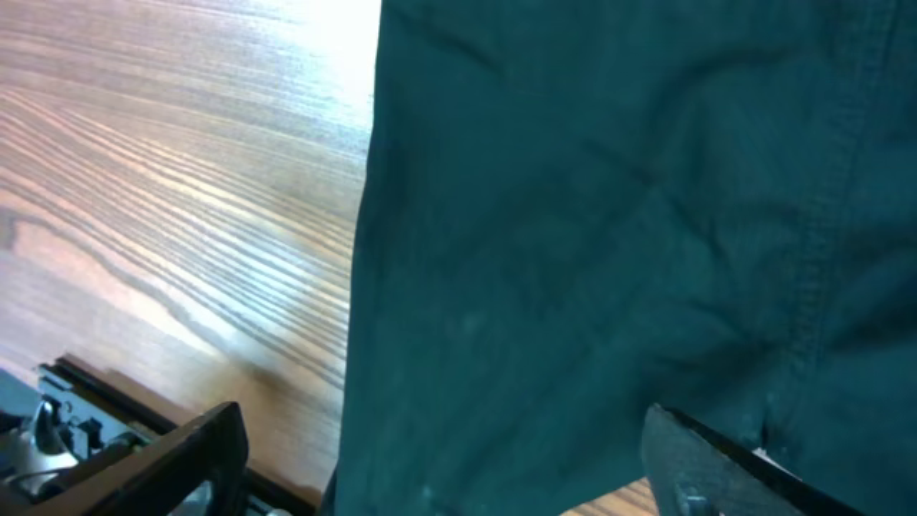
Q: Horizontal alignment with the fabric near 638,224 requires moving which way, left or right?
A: Confirmed: right.
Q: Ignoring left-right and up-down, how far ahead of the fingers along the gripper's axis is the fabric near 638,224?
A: 0.128 m from the fingertips.
